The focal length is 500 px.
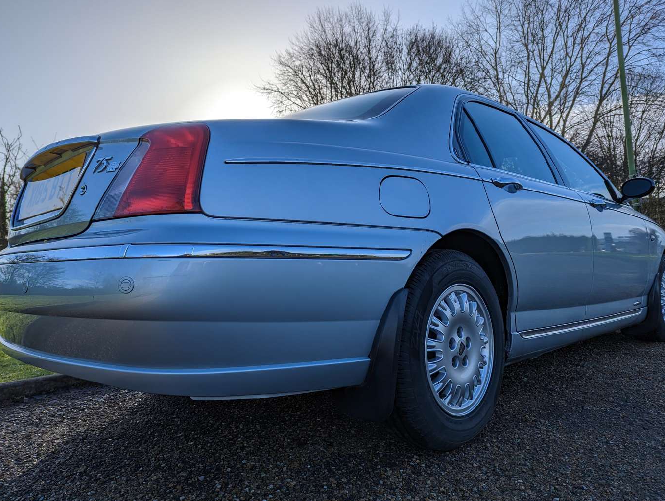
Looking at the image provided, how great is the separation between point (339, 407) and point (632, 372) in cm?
248

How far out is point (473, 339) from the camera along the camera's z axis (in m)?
2.12

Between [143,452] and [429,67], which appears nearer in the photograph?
[143,452]

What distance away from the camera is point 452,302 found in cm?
205

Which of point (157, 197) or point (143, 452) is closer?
point (157, 197)

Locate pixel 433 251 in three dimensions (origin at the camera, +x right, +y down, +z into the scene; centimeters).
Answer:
(41, 0, 202)

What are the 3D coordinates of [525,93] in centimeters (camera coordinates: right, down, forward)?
(762, -619, 1952)

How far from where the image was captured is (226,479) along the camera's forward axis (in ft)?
5.86

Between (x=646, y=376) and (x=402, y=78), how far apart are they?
1836 cm

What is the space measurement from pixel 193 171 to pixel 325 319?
626 mm

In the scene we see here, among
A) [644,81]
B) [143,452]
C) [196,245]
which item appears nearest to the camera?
[196,245]

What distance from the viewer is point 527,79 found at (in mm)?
19459

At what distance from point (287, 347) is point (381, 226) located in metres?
0.53

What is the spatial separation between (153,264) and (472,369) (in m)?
1.39

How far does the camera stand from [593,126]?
1898 centimetres

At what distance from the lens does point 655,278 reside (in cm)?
406

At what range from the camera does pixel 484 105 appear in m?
2.72

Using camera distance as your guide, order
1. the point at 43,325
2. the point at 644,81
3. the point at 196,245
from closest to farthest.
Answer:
the point at 196,245
the point at 43,325
the point at 644,81

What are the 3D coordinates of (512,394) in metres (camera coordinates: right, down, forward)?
(1.02, 0.82, 2.79)

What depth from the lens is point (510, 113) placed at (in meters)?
2.97

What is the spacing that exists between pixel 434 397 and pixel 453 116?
130 centimetres

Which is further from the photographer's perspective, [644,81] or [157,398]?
[644,81]

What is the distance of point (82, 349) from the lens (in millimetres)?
1591
